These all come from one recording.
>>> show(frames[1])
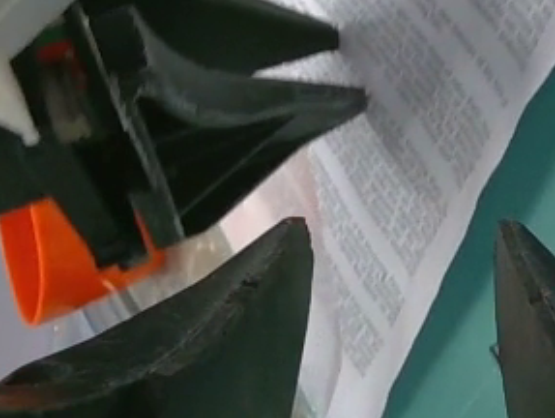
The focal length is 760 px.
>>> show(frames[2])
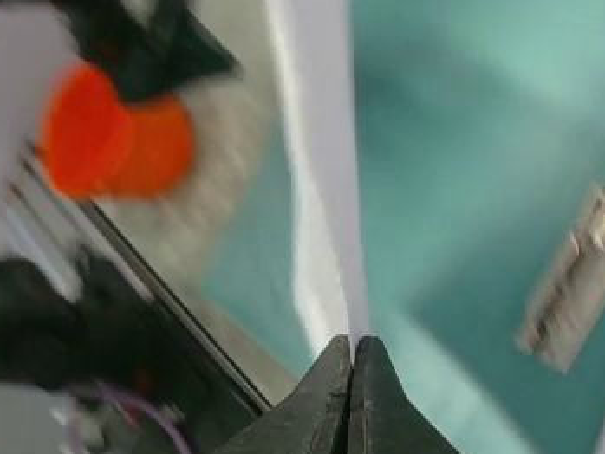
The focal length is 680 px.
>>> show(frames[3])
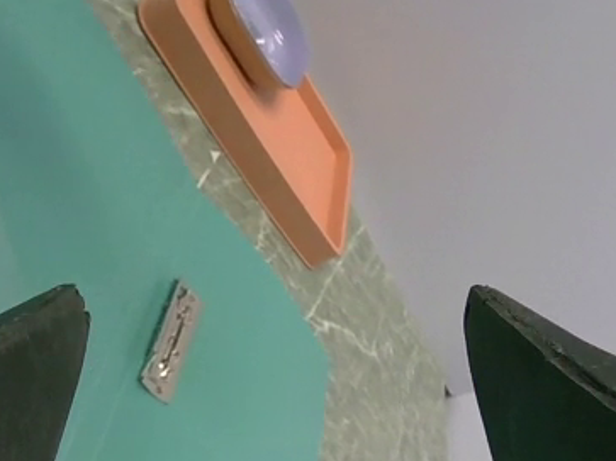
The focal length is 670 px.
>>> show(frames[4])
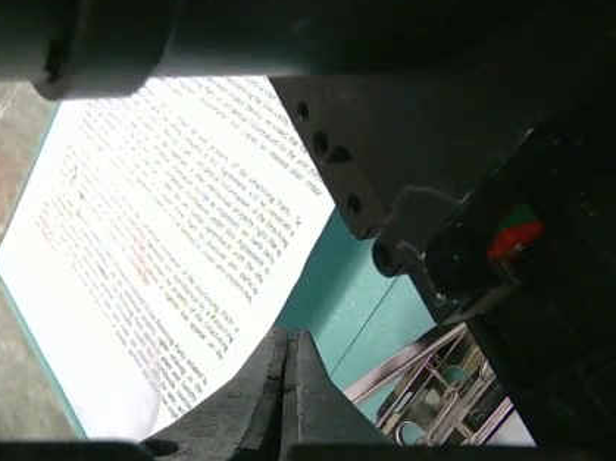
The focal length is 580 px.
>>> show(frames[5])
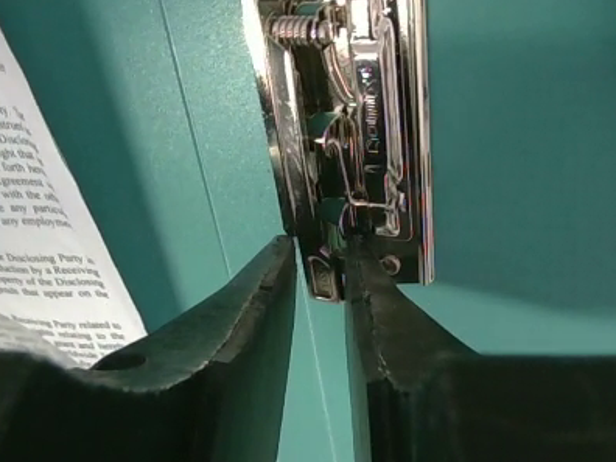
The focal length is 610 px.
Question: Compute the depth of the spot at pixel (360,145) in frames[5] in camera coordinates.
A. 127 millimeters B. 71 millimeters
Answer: A. 127 millimeters

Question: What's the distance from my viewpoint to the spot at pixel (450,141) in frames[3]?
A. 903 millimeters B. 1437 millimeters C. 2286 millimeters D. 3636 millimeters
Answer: A. 903 millimeters

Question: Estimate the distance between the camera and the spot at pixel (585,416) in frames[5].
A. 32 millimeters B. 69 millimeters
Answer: A. 32 millimeters

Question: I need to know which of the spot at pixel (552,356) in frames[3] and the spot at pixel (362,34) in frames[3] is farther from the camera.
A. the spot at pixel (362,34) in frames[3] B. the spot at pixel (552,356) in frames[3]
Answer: A. the spot at pixel (362,34) in frames[3]

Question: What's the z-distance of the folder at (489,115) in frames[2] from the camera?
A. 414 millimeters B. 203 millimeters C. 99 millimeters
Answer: A. 414 millimeters

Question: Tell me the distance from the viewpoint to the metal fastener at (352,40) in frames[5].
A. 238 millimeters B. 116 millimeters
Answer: B. 116 millimeters

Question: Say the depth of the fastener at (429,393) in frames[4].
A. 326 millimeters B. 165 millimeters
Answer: B. 165 millimeters

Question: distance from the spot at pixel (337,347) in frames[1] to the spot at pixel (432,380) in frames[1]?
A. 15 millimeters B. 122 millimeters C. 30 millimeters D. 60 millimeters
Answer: D. 60 millimeters

